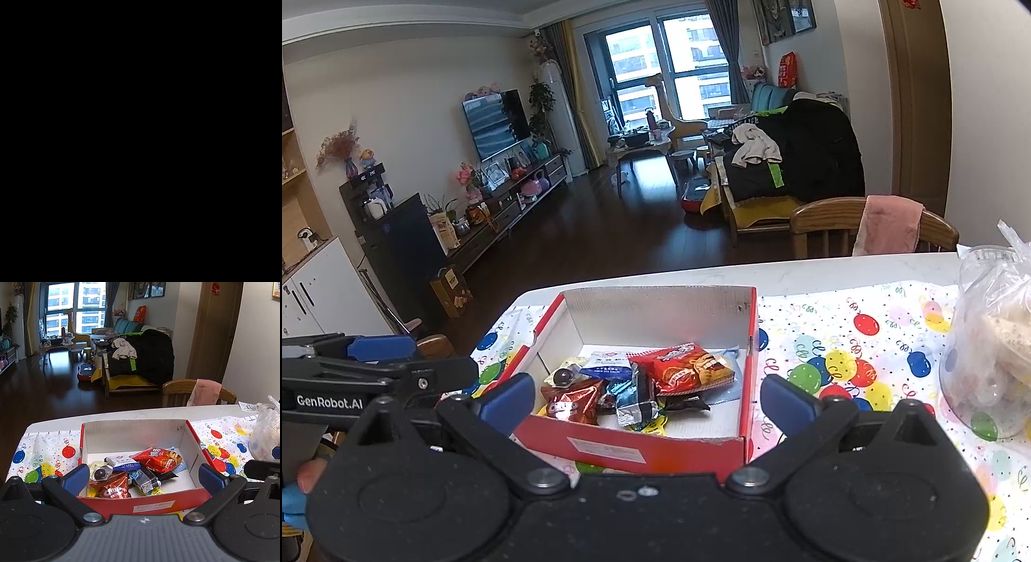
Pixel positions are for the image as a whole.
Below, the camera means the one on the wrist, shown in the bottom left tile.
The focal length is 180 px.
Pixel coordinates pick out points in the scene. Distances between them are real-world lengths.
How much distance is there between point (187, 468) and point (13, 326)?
187.48 inches

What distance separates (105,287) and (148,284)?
1.893 meters

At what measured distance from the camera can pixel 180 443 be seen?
512 mm

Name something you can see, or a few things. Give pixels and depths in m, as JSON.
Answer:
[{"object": "brown Oreo pack", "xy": [113, 489], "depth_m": 0.333}, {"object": "red chip bag", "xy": [160, 458], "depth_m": 0.401}, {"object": "pink towel", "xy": [205, 391], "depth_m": 0.930}, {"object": "blue-white packet", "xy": [123, 463], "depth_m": 0.384}, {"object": "red cardboard box", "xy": [200, 455], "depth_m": 0.391}]

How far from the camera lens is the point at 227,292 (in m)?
1.786

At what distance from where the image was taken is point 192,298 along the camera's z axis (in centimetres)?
171.7

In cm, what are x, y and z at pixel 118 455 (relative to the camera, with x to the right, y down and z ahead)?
(-6.1, 9.2, 48.4)

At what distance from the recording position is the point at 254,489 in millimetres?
79

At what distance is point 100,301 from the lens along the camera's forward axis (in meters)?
3.829

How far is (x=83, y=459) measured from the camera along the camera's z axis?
0.370m

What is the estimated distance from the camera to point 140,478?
0.382 metres

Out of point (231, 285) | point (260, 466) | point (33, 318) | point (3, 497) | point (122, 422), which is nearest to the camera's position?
point (3, 497)

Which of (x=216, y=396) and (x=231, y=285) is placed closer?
(x=216, y=396)

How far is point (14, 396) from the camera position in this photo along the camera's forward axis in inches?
83.16

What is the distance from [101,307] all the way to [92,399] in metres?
3.351

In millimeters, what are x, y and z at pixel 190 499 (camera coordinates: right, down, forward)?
(102, 156, 320)

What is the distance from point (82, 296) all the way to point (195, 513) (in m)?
5.143

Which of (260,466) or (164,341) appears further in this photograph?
(164,341)
